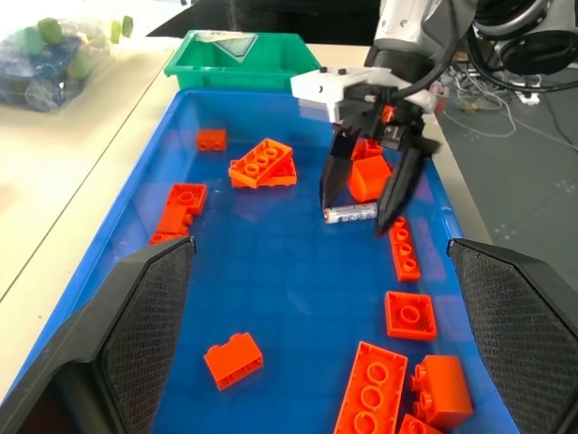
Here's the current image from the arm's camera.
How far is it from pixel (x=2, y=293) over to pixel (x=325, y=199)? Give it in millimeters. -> 255 mm
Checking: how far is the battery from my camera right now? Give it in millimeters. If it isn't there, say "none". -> 303 mm
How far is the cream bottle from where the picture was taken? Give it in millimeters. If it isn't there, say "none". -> none
